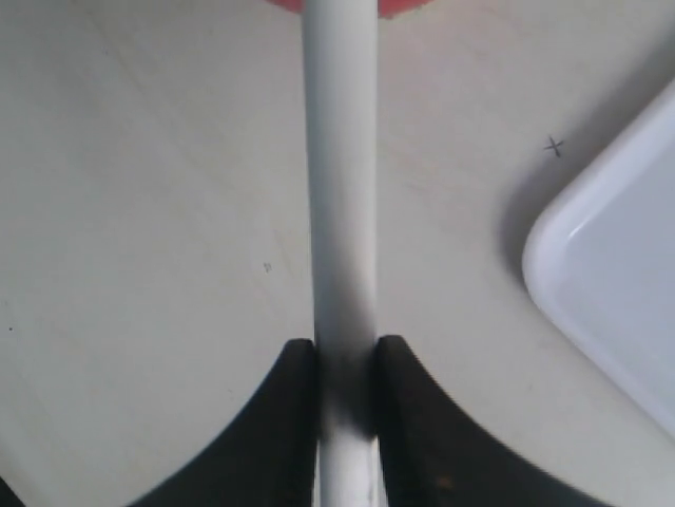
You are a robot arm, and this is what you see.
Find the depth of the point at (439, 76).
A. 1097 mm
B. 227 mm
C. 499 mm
B
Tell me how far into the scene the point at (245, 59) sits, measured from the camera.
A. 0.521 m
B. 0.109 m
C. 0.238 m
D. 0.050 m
C
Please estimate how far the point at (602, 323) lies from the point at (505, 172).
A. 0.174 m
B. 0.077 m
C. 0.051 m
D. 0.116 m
B
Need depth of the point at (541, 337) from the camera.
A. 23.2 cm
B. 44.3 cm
A
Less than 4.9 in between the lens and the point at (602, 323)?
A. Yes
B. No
B
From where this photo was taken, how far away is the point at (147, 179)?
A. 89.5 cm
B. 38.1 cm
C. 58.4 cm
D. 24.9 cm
D
